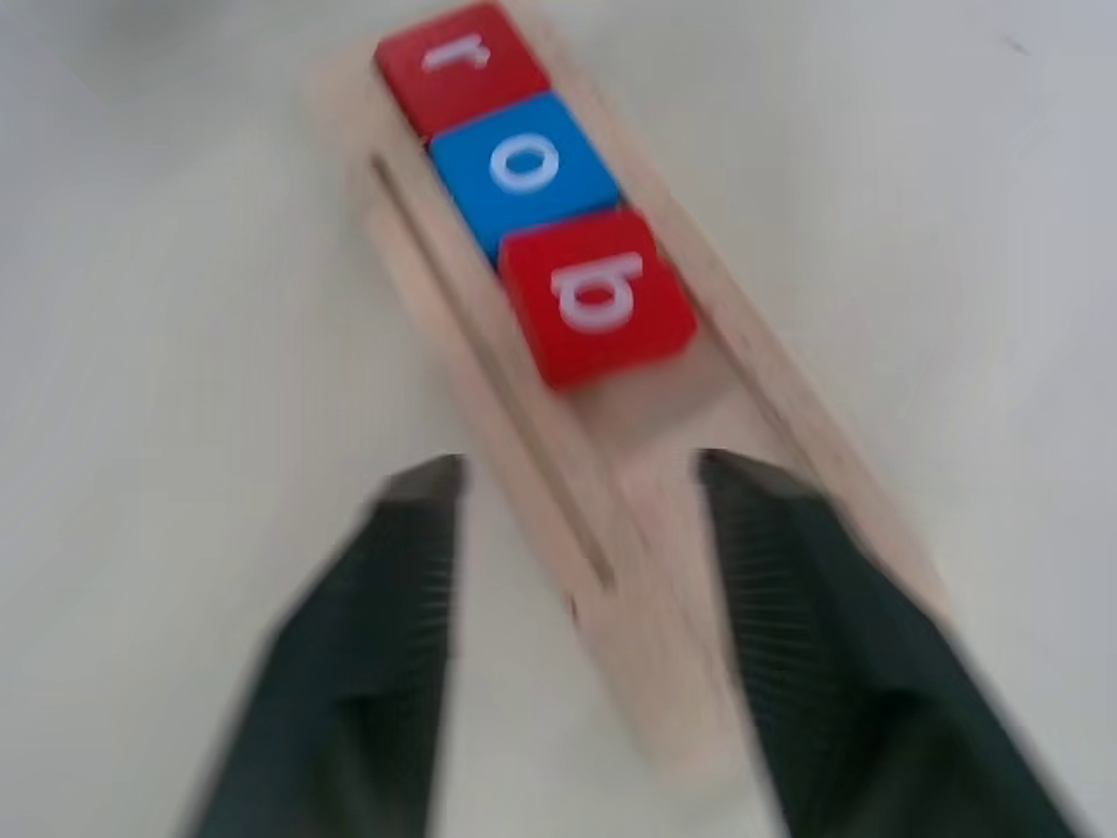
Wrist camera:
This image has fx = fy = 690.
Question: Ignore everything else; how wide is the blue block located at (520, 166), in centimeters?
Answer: 3.1 cm.

